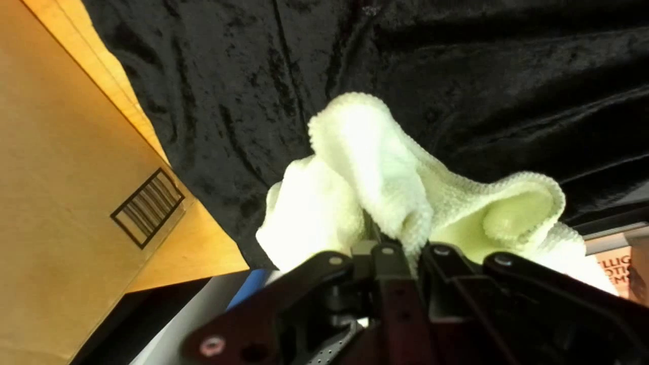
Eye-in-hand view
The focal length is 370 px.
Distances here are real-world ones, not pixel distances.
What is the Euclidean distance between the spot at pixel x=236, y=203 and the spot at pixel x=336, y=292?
27.1 centimetres

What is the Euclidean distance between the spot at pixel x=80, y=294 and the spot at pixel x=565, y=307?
28.5 centimetres

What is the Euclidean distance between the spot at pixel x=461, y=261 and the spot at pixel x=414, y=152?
5.5 centimetres

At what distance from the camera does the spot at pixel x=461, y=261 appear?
12.3 centimetres

